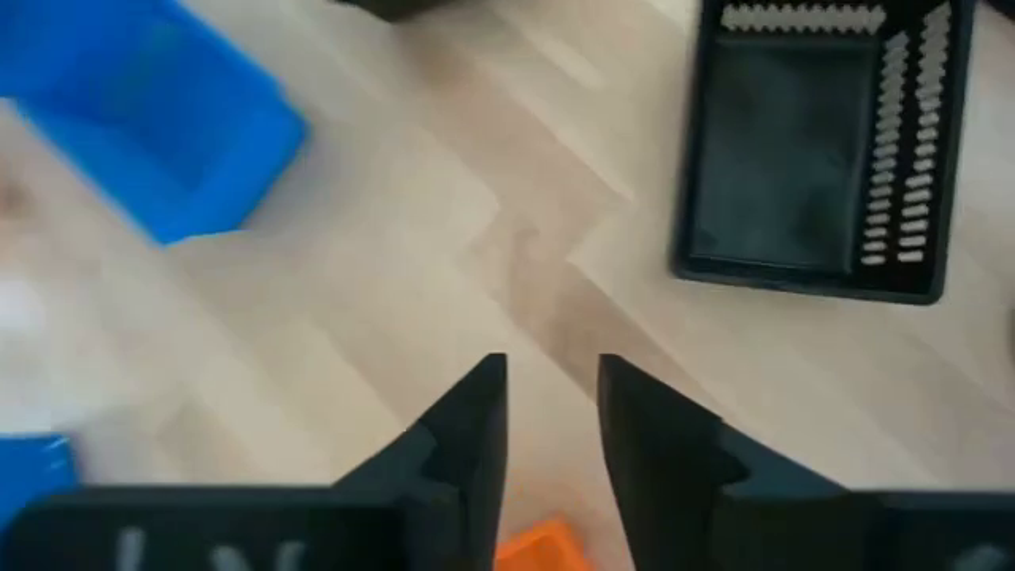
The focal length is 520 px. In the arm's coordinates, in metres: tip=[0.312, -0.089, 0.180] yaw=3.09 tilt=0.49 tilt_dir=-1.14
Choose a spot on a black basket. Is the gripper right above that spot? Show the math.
Black basket: at (830, 92)
Where the gripper would land: (604, 339)
Gap right in the image ~ 0.121 m
Gap up in the image ~ 0.133 m
Image right, in the arm's axes = (cos(yaw), sin(yaw)) = (cos(3.09), sin(3.09)) = (-0.999, 0.052)
Image up, in the arm's axes = (-sin(yaw), cos(yaw)) = (-0.052, -0.999)
Move = gap right * image right + gap up * image up = 0.121 * (-0.999, 0.052) + 0.133 * (-0.052, -0.999) = (-0.128, -0.127) m
Target = tip + move = (0.312, -0.089) + (-0.128, -0.127) = (0.184, -0.216) m
Length of the move = sqrt((-0.128)**2 + (-0.127)**2) = 0.180 m
Lined up (within 0.02 m)? 0.180 >= 0.02, so no
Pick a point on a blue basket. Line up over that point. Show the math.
Blue basket: at (167, 116)
Where the gripper would land: (604, 339)
Gap right in the image ~ -0.297 m
Gap up in the image ~ 0.153 m
Image right, in the arm's axes = (cos(yaw), sin(yaw)) = (cos(3.09), sin(3.09)) = (-0.999, 0.052)
Image up, in the arm's axes = (-sin(yaw), cos(yaw)) = (-0.052, -0.999)
Move = gap right * image right + gap up * image up = -0.297 * (-0.999, 0.052) + 0.153 * (-0.052, -0.999) = (0.289, -0.168) m
Target = tip + move = (0.312, -0.089) + (0.289, -0.168) = (0.601, -0.257) m
Length of the move = sqrt(0.289**2 + (-0.168)**2) = 0.334 m
Lined up before moving (within 0.02 m)? 0.334 >= 0.02, so no
